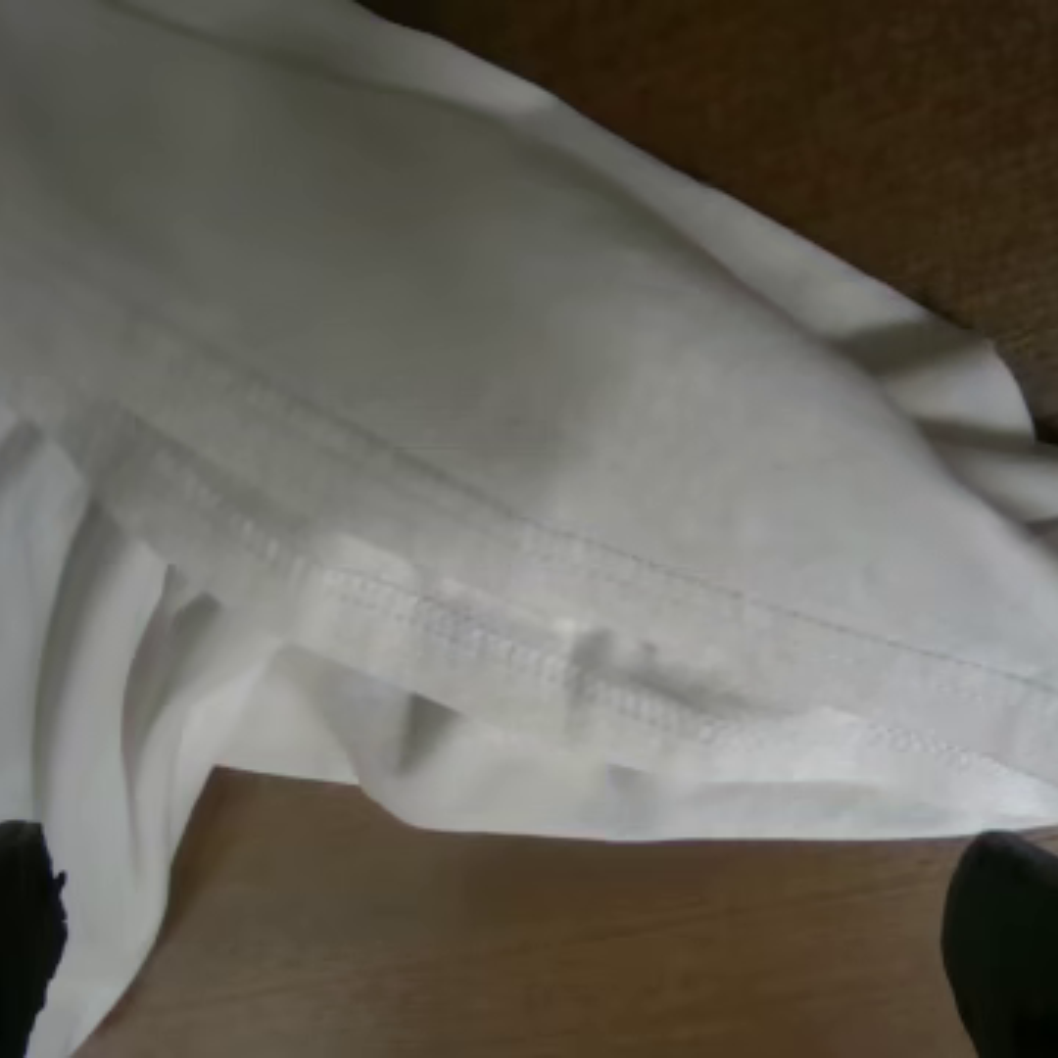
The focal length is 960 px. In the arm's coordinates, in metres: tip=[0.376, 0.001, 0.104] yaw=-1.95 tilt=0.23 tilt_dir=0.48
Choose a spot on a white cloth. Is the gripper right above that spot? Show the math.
White cloth: pixel (474, 495)
Spot straight below the gripper: (587, 592)
Offset right in the image: about -0.021 m
Offset up in the image: about 0.018 m
Image right, in the arm's axes = (cos(yaw), sin(yaw)) = (cos(-1.95), sin(-1.95)) = (-0.370, -0.929)
Image up, in the arm's axes = (-sin(yaw), cos(yaw)) = (0.929, -0.370)
Move = offset right * image right + offset up * image up = -0.021 * (-0.370, -0.929) + 0.018 * (0.929, -0.370) = (0.024, 0.013) m
New position = tip + move = (0.376, 0.001) + (0.024, 0.013) = (0.400, 0.014) m
Length of the move = sqrt(0.024^2 + 0.013^2) = 0.027 m
Lined up (within 0.02 m)? 0.027 >= 0.02, so no
